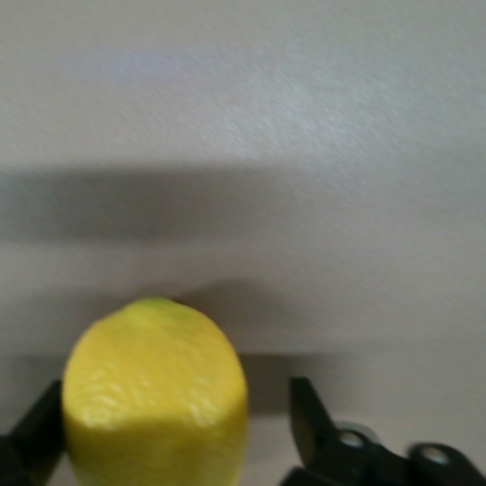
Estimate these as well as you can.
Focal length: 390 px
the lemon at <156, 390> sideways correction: left by 0.2 inches
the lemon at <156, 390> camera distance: 4.5 inches
